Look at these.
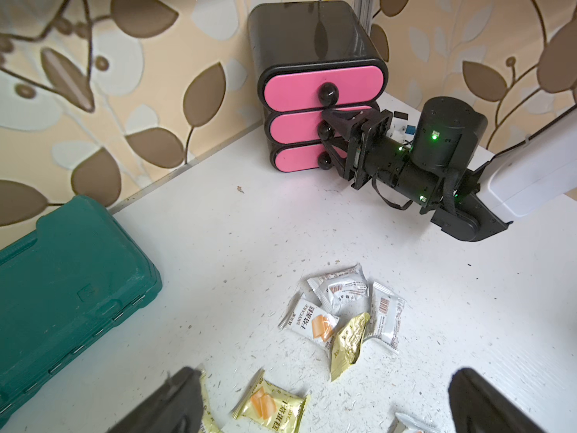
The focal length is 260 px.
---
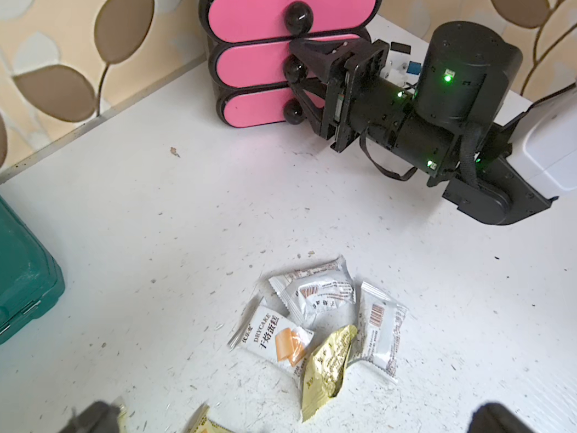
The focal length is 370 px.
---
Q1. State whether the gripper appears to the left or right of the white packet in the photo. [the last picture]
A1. left

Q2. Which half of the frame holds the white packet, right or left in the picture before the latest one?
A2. right

